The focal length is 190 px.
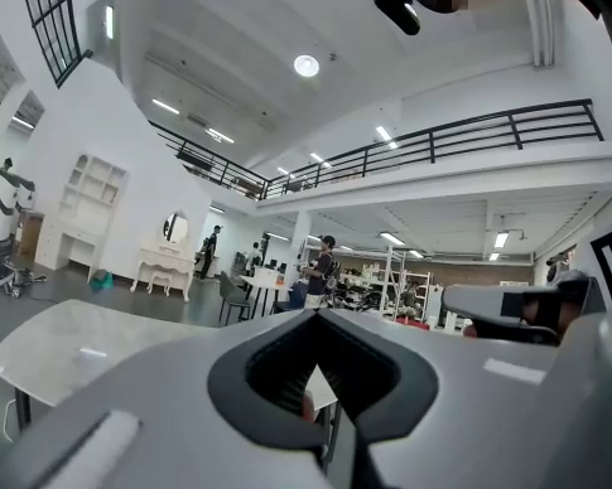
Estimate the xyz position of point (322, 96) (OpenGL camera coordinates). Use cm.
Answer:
(48.8, 464.7, -485.6)

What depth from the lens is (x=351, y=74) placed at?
12.782 feet

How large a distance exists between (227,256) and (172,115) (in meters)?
6.68

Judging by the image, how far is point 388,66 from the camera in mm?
3347

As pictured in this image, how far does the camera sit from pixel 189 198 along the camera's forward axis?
3605mm

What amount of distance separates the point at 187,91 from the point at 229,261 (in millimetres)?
6562

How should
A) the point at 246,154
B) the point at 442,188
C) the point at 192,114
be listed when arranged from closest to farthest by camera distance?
the point at 442,188 < the point at 192,114 < the point at 246,154

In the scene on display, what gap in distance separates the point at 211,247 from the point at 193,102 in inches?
223.70

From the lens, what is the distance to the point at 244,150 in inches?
331.02

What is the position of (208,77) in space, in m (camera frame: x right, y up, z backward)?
(-3.335, 5.389, -4.436)

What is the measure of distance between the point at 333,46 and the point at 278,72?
1860 millimetres

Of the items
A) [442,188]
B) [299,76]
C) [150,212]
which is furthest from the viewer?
[299,76]

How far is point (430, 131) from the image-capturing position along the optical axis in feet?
8.54

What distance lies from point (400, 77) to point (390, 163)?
101.46 inches

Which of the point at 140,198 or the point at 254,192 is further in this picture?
the point at 254,192

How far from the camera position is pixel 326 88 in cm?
453.6

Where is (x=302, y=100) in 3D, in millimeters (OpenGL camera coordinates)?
(-165, 4701, -5118)

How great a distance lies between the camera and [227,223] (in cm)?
646.1

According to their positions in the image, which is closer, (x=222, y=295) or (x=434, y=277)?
(x=222, y=295)

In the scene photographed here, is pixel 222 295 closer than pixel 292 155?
Yes

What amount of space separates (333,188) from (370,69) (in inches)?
144.53

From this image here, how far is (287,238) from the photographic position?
736.8 cm

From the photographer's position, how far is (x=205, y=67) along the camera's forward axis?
13.260 ft
